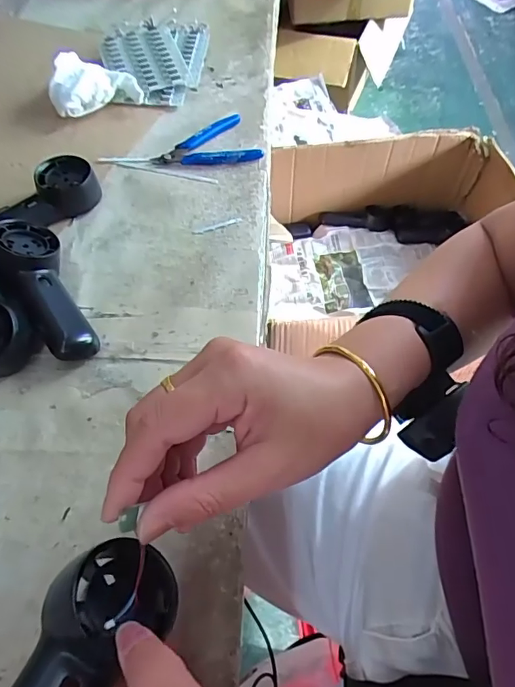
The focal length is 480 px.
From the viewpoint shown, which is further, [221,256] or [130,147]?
[130,147]

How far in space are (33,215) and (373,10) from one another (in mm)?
1586

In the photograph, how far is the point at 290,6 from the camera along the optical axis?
5.273 feet

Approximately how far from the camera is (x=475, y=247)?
0.354 metres

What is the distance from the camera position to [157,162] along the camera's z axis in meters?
0.538

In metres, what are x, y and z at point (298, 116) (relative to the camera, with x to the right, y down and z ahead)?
(0.102, -0.567, 1.190)

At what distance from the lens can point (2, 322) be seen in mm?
379

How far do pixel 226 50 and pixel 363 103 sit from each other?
1.327m

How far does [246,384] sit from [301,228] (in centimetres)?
85.7

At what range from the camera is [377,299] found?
900mm

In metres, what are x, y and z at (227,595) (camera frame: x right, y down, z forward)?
(-0.019, 0.161, 0.304)

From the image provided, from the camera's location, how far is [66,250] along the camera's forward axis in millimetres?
474

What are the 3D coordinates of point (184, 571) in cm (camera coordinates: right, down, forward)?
(-4.8, 14.9, 31.1)

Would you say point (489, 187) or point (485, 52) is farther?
point (485, 52)

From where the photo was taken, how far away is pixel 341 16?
5.308 ft

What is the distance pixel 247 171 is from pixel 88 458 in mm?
350

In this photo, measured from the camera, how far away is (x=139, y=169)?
53.8 centimetres

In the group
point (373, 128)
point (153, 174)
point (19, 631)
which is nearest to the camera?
point (19, 631)

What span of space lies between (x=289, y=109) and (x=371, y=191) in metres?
0.388

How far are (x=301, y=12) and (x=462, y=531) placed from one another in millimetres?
1756

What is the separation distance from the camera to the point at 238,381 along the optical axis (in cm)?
21.1

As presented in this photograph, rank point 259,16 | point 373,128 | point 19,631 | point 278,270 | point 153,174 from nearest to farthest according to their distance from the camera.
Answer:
point 19,631 < point 153,174 < point 259,16 < point 278,270 < point 373,128

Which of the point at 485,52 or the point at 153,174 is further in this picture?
the point at 485,52
